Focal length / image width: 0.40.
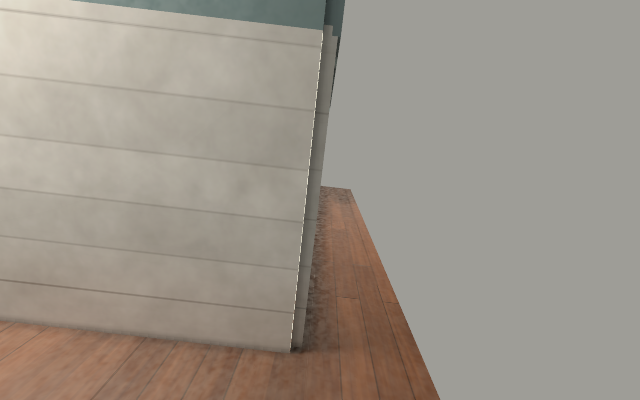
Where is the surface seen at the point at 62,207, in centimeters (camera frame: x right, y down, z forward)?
(-98.1, 2.9, 102.7)

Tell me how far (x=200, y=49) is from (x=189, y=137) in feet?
0.950

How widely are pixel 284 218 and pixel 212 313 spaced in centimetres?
52.3

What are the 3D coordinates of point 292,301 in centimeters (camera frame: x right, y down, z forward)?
(-11.2, 41.5, 110.2)

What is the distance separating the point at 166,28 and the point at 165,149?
0.389 metres

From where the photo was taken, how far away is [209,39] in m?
0.876

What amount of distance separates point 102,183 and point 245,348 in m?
0.869

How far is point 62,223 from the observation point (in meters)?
1.043

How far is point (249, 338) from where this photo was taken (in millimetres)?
1150

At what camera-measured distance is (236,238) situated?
1.041 meters

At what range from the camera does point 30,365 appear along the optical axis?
980mm

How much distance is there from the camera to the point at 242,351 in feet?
3.761

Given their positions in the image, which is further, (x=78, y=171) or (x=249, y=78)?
(x=78, y=171)

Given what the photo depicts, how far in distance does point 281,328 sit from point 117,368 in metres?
0.614

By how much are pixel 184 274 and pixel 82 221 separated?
0.431 m

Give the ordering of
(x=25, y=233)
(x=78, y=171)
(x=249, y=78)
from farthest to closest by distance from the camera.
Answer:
(x=25, y=233) → (x=78, y=171) → (x=249, y=78)

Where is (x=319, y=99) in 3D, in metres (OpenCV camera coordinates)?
(-0.002, -0.354, 0.951)

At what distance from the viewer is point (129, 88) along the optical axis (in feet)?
3.013

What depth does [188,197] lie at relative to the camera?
1006 millimetres

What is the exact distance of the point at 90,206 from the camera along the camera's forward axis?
102.4 centimetres

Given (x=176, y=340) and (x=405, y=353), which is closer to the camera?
(x=176, y=340)

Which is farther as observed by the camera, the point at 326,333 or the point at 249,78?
the point at 326,333

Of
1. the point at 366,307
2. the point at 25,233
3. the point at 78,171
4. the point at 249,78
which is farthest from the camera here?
the point at 366,307
